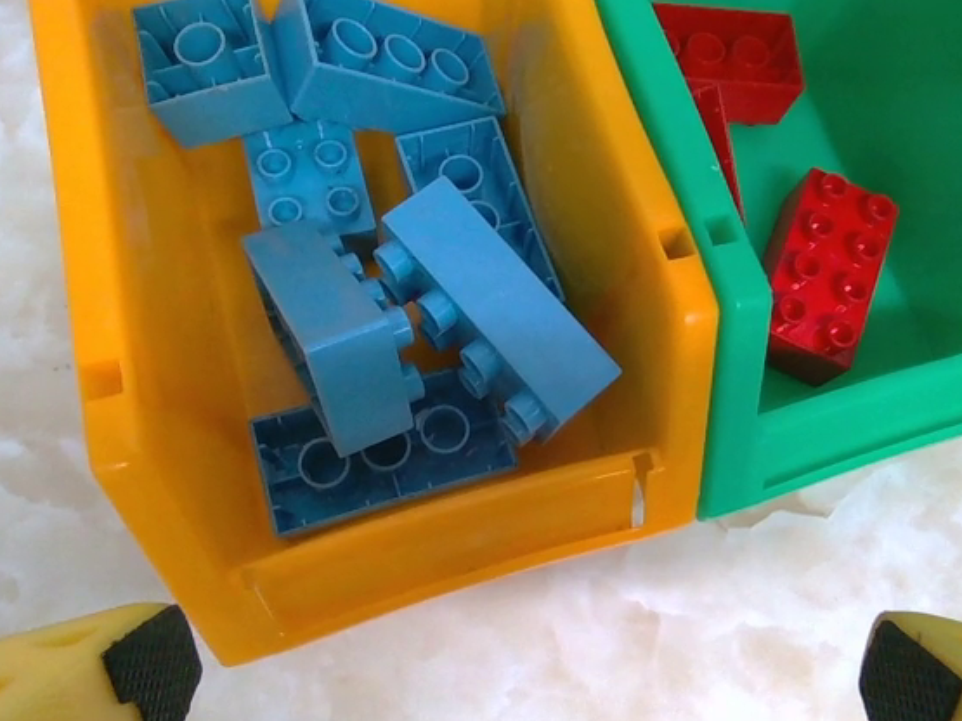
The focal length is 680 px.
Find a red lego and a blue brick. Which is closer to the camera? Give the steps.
Red lego: at (834, 231), depth ≈ 21.6 cm
Blue brick: at (368, 63), depth ≈ 18.9 cm
Depths: 18.9 < 21.6
Closer: blue brick
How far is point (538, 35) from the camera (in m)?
0.17
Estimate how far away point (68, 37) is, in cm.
13.8
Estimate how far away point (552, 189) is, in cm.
18.8
